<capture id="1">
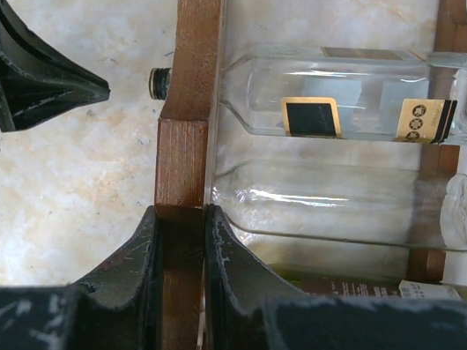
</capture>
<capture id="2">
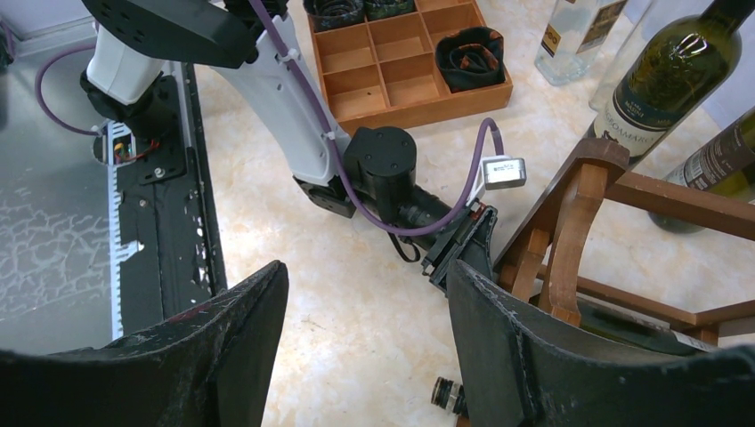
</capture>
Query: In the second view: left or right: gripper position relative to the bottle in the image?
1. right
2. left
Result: 2
